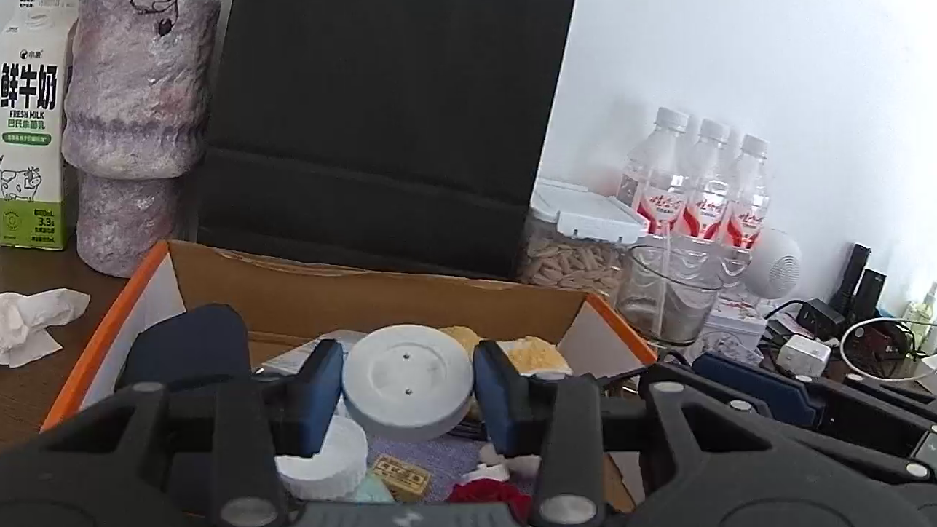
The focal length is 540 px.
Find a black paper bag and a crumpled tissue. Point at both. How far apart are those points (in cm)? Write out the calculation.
Black paper bag: pixel (393, 95), depth ~ 39.6 cm
Crumpled tissue: pixel (26, 324), depth ~ 30.1 cm
Gap across the image ~ 30.0 cm
Depth gap = 39.6 - 30.1 = 9.5 cm
Straight-line distance = sqrt(gap across the image**2 + depth gap**2) = sqrt(30.0**2 + 9.5**2) = 31.5 cm
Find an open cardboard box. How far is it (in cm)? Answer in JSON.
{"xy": [385, 296], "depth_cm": 38.9}
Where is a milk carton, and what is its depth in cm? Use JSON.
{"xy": [30, 125], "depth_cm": 39.3}
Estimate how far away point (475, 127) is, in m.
0.40
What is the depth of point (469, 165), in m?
0.41
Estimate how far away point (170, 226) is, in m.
0.44
